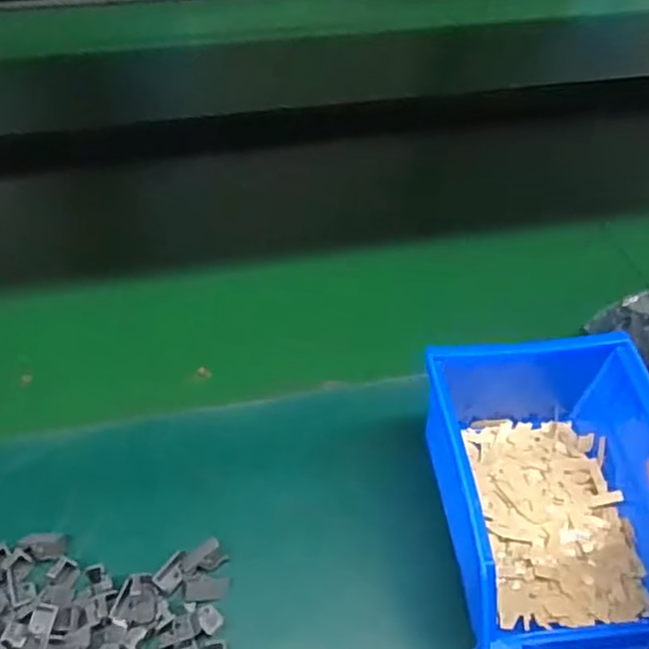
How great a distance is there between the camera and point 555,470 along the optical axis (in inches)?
13.67

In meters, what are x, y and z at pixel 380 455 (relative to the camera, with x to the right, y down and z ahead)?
(0.031, 0.074, 0.359)

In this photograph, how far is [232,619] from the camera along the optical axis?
0.983ft

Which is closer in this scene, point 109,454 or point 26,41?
point 109,454

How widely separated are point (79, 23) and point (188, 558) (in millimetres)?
883

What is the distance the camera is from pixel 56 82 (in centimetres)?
99.6

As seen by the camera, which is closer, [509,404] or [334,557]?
[334,557]

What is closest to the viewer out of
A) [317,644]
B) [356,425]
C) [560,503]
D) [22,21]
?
[317,644]

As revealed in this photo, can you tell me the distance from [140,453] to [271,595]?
11.4 centimetres

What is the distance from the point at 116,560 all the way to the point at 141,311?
243 millimetres

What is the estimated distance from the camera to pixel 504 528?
32.3 centimetres

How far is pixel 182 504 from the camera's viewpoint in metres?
0.344

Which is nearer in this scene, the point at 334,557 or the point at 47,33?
the point at 334,557

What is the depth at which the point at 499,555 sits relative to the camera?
1.040ft

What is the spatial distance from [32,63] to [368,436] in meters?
0.858

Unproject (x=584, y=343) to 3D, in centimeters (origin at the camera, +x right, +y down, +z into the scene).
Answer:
(13.4, 1.1, 33.6)

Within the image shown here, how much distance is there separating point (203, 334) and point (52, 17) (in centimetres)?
64.6

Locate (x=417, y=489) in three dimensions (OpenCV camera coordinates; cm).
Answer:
(5.0, 9.0, 34.1)

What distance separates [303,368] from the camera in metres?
0.542

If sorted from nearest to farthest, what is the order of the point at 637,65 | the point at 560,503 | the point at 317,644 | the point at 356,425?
the point at 317,644, the point at 560,503, the point at 356,425, the point at 637,65

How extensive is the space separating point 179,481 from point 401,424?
0.429 ft

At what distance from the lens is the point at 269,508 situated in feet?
1.127

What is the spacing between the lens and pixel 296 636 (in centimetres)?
29.8
